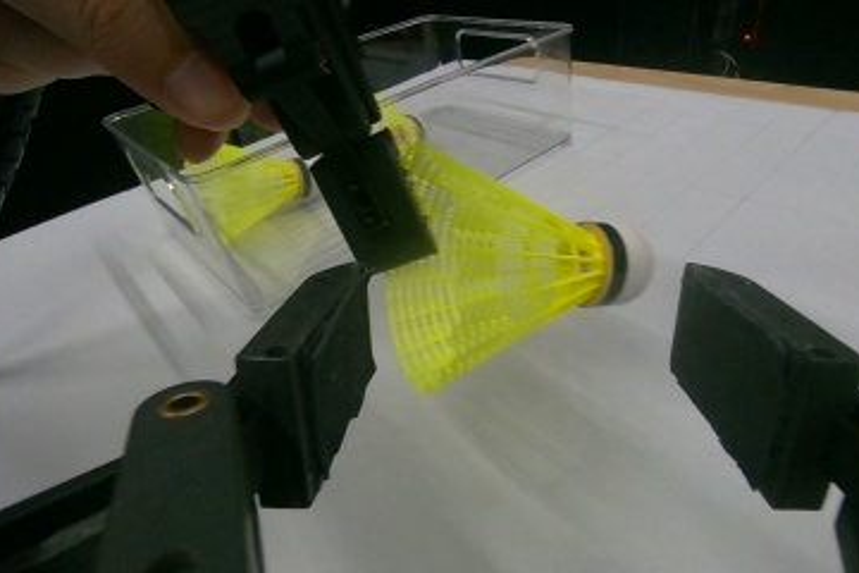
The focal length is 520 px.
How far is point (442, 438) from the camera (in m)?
0.185
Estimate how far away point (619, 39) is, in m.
1.304
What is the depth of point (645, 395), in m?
0.188
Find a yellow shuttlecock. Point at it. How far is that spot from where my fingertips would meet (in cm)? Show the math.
Where the fingertips would meet: pixel (522, 316), depth ≈ 11.2 cm
Yellow shuttlecock: pixel (244, 194), depth ≈ 22.3 cm
Ahead = object depth - fingertip depth = 22.3 - 11.2 = 11.1 cm
Right of the fingertips ≈ -11.1 cm
Down from the fingertips ≈ -4.6 cm
Straight-line distance = sqrt(ahead^2 + right^2 + down^2) = sqrt(11.1^2 + (-11.1)^2 + (-4.6)^2) = 16.4 cm
